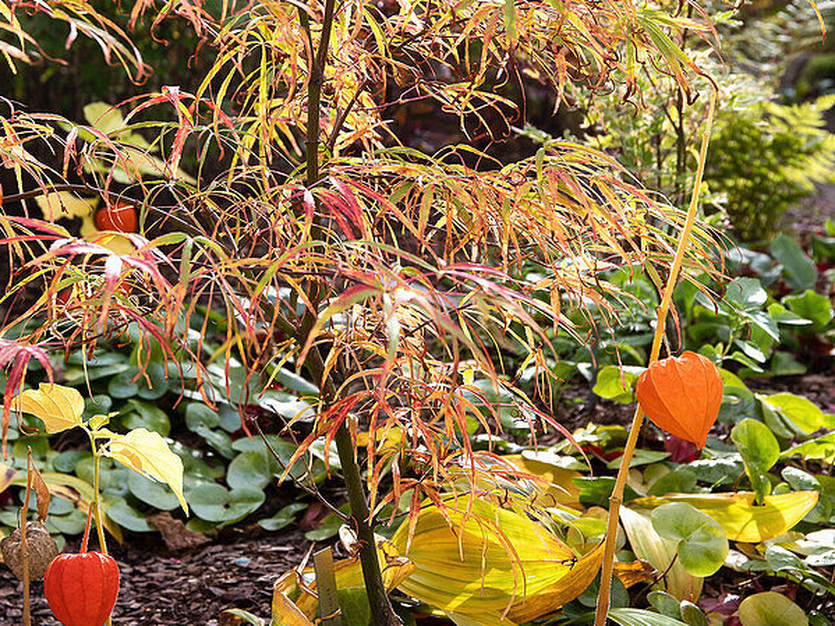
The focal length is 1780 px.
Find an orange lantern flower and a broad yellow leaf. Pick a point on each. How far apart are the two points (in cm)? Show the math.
Orange lantern flower: pixel (82, 590), depth ≈ 94.4 cm
Broad yellow leaf: pixel (494, 563), depth ≈ 109.3 cm
Offset in the image plane ≈ 23.4 cm
Depth offset = 109.3 - 94.4 = 14.9 cm
Total distance = sqrt(offset in the image plane^2 + depth offset^2) = sqrt(23.4^2 + 14.9^2) = 27.7 cm
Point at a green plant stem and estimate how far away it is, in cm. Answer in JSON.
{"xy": [618, 505], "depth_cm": 91.5}
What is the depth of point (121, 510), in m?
1.36
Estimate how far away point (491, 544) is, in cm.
110.5
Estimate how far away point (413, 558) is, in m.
1.12
